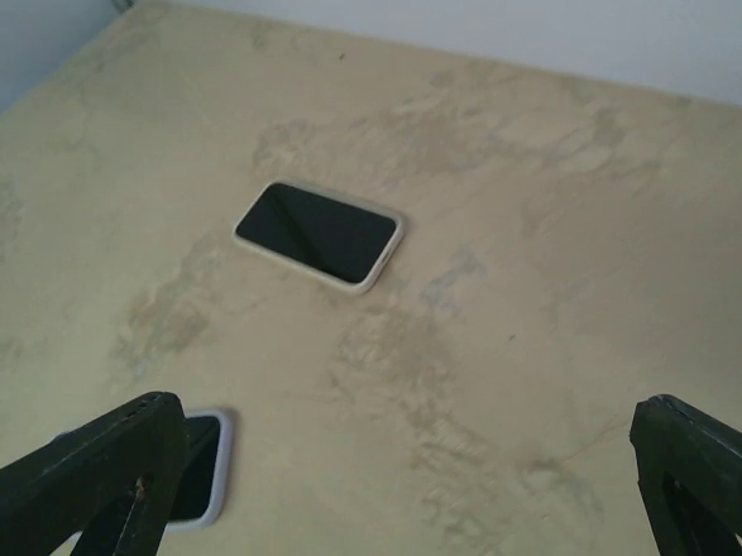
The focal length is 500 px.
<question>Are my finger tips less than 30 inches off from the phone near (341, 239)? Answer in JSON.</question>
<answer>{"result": true}</answer>
